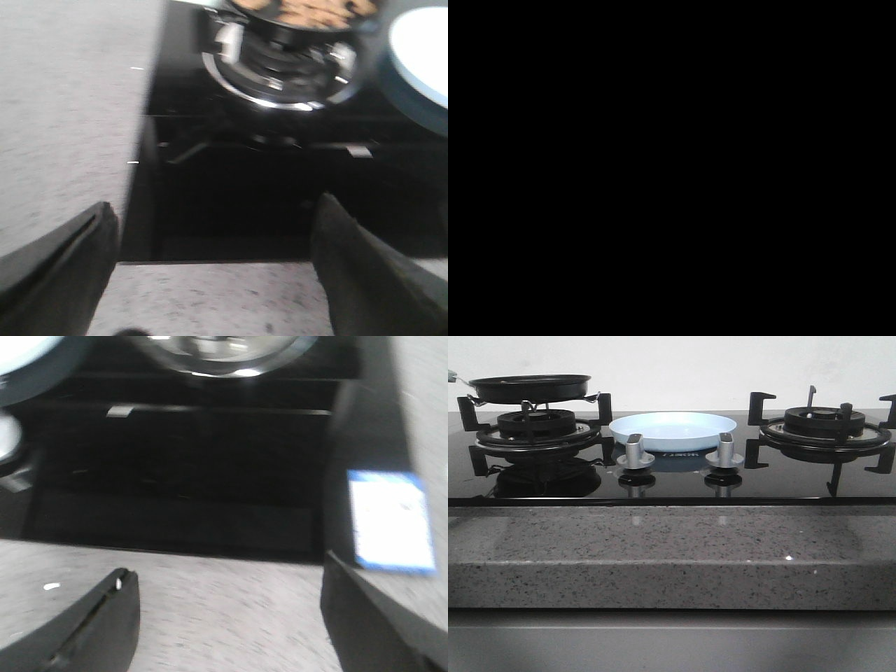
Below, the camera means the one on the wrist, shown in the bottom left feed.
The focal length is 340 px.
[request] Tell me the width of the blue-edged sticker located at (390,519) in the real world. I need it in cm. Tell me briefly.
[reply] Looks like 5.5 centimetres.
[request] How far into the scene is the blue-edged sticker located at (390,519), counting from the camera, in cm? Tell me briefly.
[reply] Around 23.6 centimetres.
